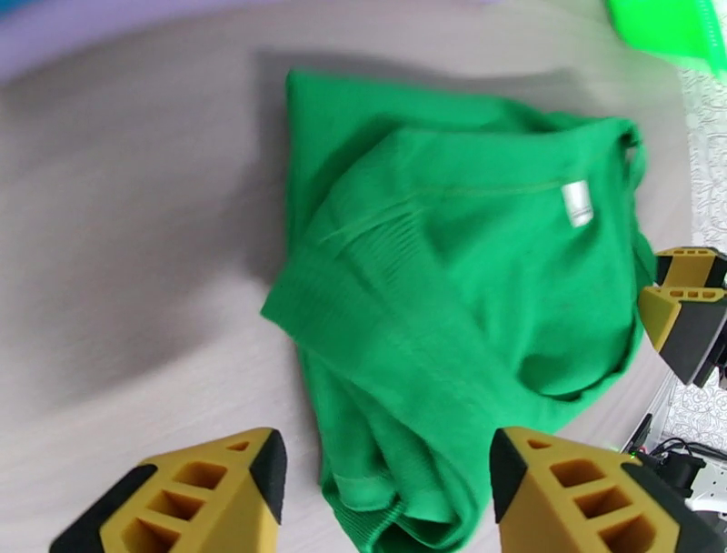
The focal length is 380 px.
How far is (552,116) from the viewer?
0.553 ft

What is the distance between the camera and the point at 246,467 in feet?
0.22

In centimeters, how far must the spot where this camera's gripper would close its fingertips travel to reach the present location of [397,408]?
1.7

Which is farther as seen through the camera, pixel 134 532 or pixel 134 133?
pixel 134 133

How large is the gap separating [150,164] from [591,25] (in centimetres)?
30.3

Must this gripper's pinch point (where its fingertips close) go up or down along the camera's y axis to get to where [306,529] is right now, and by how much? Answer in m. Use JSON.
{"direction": "down", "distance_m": 0.071}

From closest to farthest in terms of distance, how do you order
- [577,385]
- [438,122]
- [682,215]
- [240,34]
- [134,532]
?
[134,532]
[240,34]
[438,122]
[577,385]
[682,215]

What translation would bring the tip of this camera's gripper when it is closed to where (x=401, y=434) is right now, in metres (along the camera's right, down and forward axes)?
(0.005, 0.003, 0.020)

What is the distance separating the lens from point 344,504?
4.69 inches

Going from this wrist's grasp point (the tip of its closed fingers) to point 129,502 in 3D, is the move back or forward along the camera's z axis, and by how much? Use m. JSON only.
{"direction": "back", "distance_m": 0.043}

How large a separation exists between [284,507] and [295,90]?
157mm

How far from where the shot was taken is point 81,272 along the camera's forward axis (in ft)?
0.27

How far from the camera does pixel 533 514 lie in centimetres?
6.1

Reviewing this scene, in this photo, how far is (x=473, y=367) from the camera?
11.6cm

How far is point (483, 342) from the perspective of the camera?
0.397 ft

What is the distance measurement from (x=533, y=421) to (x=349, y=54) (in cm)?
16.3

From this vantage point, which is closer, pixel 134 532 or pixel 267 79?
pixel 134 532

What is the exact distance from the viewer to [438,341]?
0.354 ft

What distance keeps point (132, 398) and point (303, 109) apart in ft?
0.34

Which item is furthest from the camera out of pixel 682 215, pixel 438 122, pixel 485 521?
pixel 682 215

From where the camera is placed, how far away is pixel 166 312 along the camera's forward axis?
10.0 centimetres

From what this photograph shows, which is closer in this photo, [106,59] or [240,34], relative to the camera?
[106,59]

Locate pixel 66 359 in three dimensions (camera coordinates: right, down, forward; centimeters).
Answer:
(-9.5, 2.8, 8.3)

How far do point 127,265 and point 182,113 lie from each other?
1.83 inches

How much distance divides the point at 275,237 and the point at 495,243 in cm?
7.4

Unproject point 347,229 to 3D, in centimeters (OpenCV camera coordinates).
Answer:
(-0.8, -1.0, 10.0)

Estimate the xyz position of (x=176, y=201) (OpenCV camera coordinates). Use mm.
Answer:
(-57, -19, 97)
